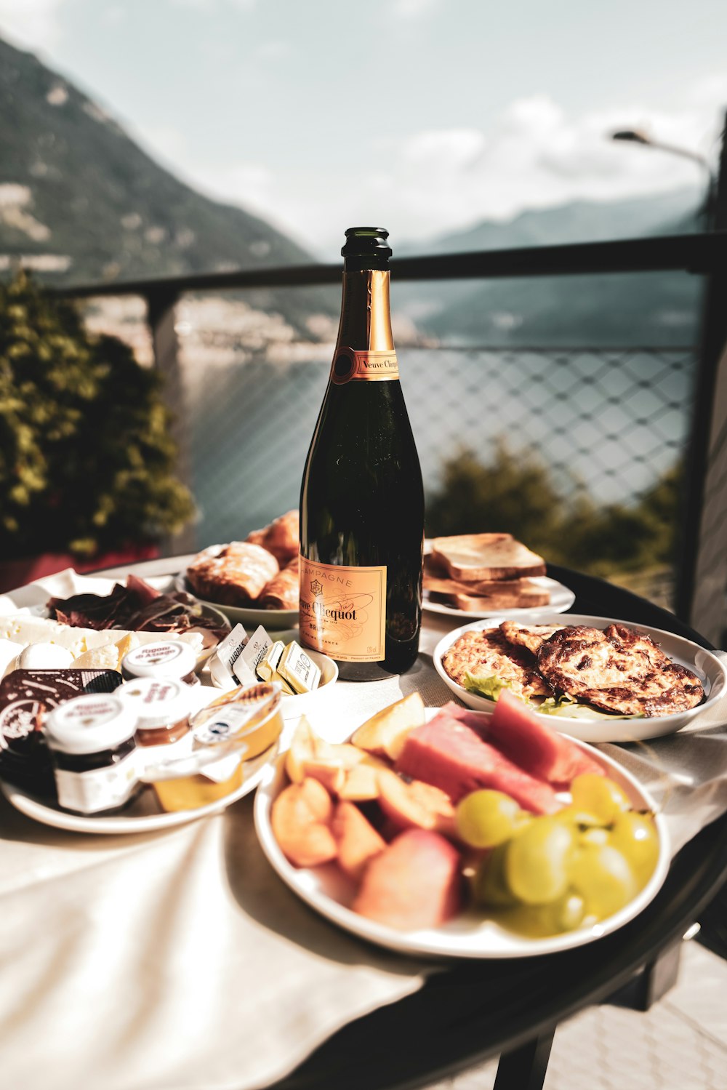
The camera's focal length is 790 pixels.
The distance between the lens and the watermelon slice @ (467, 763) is 37.3 cm.
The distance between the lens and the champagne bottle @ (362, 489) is 59.3 cm.
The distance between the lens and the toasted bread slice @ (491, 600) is 65.3 cm.
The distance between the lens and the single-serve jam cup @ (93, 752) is 34.7 cm.
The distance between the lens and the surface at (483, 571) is 66.1 cm.
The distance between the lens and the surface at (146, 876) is 35.9 cm.
